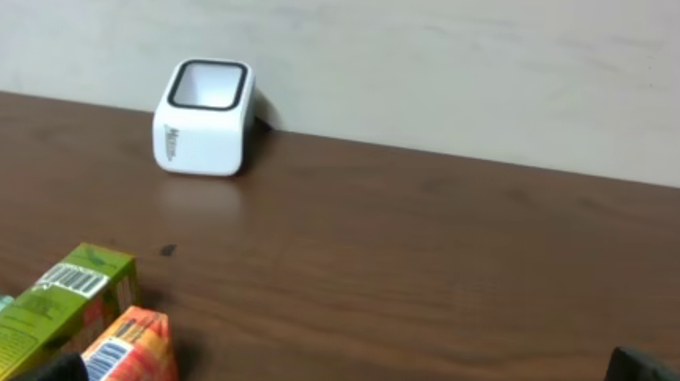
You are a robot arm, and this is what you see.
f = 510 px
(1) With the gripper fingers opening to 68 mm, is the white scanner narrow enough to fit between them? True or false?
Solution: False
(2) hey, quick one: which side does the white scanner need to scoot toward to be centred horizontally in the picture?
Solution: Right
